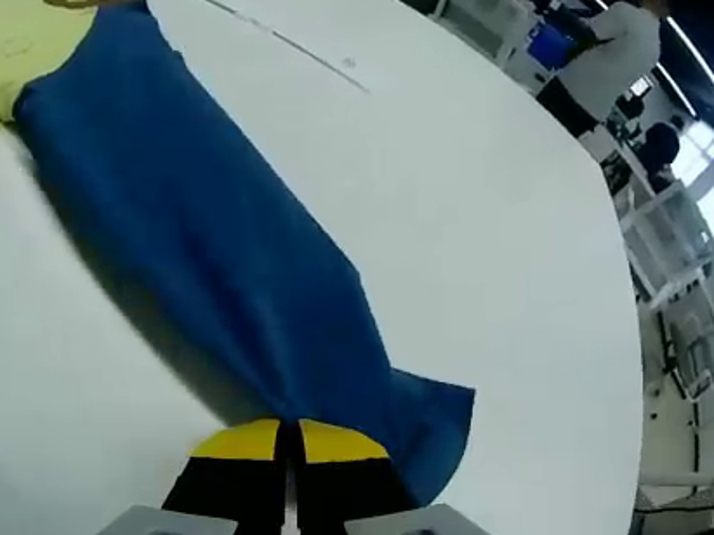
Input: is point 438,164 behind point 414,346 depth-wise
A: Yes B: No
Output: A
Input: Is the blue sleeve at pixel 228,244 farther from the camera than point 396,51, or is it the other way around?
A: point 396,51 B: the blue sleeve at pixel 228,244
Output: A
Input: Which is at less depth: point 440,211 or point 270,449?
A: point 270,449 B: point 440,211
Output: A
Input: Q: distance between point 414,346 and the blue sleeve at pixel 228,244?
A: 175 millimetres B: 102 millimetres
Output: B
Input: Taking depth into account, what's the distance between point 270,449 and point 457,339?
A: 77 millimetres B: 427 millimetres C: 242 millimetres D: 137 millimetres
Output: D
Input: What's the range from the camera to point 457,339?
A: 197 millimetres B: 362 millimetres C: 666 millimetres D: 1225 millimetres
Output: A
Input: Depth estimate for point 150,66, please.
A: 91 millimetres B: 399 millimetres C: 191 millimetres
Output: C
